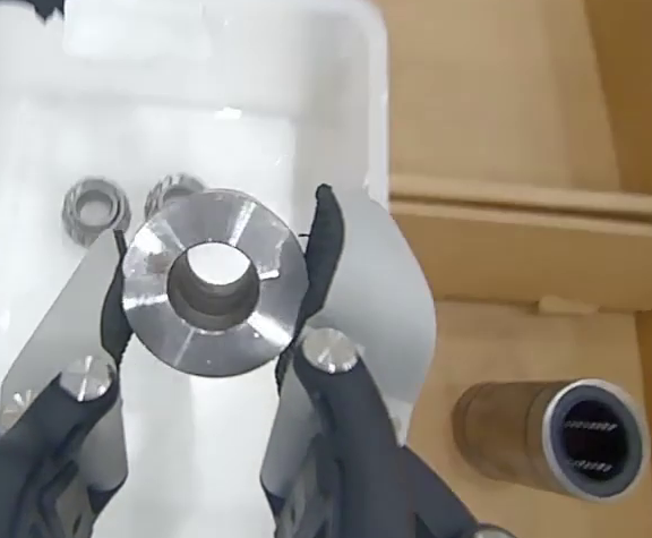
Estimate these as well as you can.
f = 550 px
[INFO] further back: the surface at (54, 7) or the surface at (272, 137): the surface at (272, 137)
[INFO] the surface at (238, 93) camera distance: 0.310 meters
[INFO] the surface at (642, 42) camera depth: 0.375 meters
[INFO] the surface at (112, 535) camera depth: 0.262 meters
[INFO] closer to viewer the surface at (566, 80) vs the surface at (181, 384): the surface at (181, 384)
